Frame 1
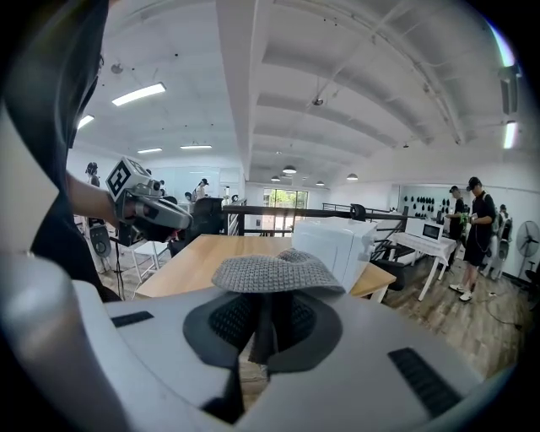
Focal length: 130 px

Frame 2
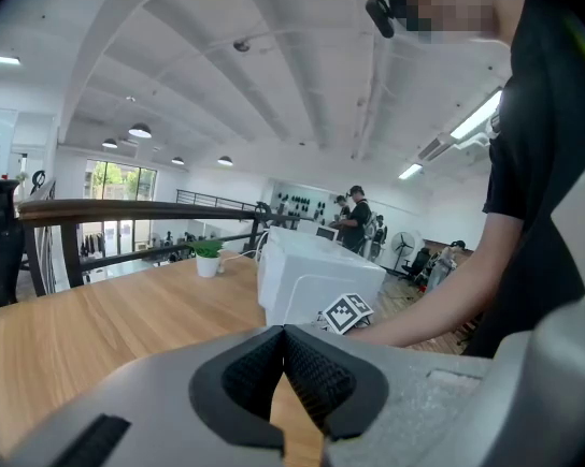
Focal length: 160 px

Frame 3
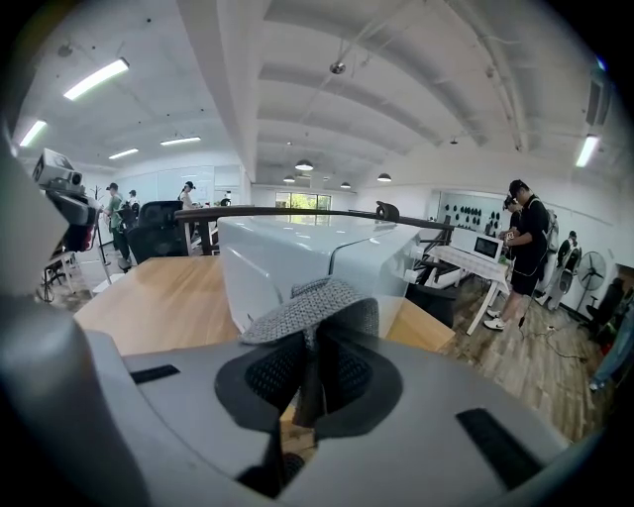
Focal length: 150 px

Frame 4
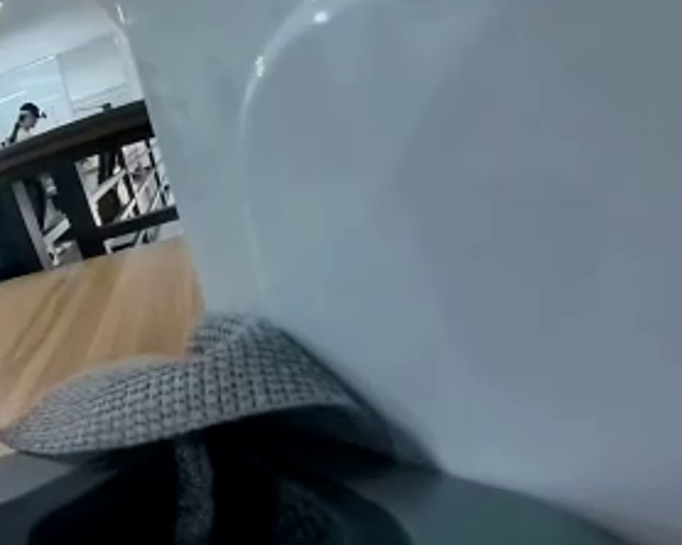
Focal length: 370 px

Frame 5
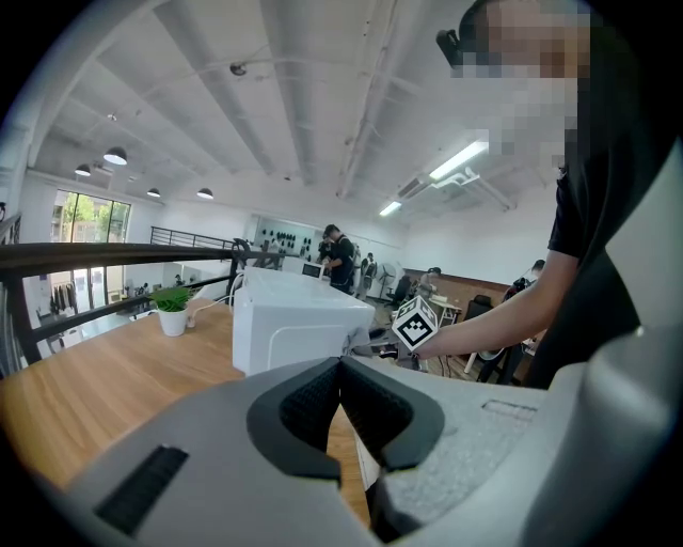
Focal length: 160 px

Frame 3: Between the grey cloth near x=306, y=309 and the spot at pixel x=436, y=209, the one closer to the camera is the grey cloth near x=306, y=309.
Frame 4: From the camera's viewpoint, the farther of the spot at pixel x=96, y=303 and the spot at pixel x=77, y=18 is the spot at pixel x=77, y=18.
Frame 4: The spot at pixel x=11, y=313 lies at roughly 0.4 m from the camera.
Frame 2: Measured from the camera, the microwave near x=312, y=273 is 0.4 m away.
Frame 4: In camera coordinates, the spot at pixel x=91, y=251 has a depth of 0.7 m.
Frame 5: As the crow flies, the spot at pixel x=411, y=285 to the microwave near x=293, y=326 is 5.1 m.
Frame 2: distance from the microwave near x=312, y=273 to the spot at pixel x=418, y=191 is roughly 5.8 m
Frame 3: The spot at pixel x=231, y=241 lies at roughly 0.2 m from the camera.
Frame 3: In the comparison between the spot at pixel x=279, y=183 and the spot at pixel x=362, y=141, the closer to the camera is the spot at pixel x=362, y=141.
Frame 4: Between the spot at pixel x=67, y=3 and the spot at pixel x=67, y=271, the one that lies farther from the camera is the spot at pixel x=67, y=3.
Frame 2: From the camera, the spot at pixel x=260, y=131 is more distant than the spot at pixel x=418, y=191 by 0.7 m.
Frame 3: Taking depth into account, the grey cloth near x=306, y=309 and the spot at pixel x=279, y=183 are 6.6 m apart.
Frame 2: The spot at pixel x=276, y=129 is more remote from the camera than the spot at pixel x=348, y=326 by 4.4 m.
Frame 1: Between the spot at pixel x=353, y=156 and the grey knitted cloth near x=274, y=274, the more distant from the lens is the spot at pixel x=353, y=156.
